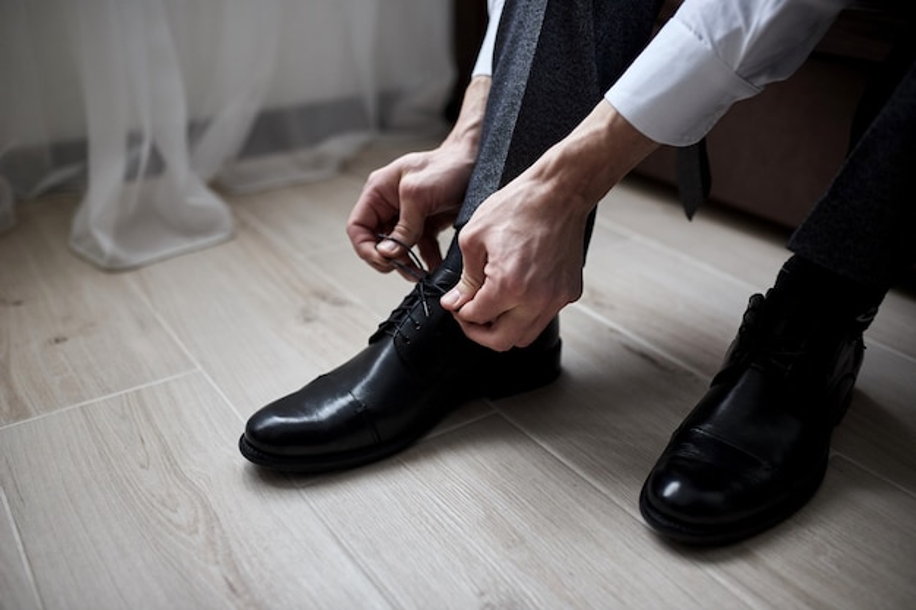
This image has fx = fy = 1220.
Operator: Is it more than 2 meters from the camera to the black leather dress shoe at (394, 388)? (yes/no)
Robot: no
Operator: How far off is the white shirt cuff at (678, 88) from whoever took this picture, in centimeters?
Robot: Somewhere near 85.7 centimeters.
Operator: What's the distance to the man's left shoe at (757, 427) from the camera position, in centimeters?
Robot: Close to 92.3 centimeters.
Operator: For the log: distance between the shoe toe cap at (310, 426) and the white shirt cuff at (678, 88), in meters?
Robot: My estimate is 0.376 meters.
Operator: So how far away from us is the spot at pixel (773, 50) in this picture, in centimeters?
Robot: The depth is 84.5 centimeters.
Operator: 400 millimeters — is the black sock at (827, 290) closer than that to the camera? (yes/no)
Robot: no
